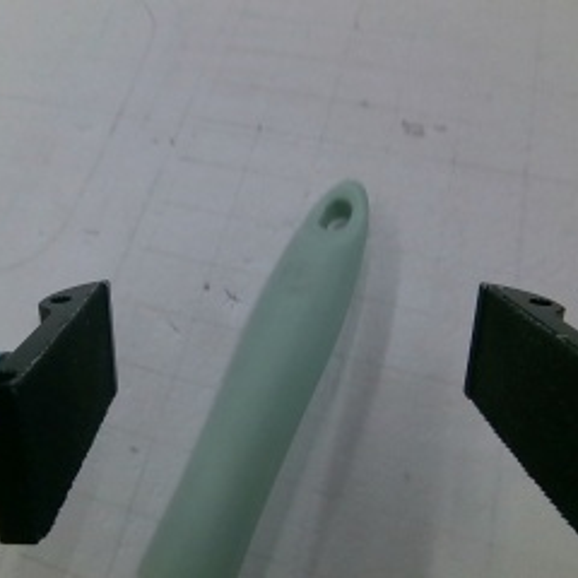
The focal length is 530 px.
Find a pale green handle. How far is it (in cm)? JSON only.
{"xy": [292, 331], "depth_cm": 16.0}
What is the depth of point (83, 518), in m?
0.147
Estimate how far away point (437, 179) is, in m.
0.182
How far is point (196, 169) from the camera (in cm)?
19.3
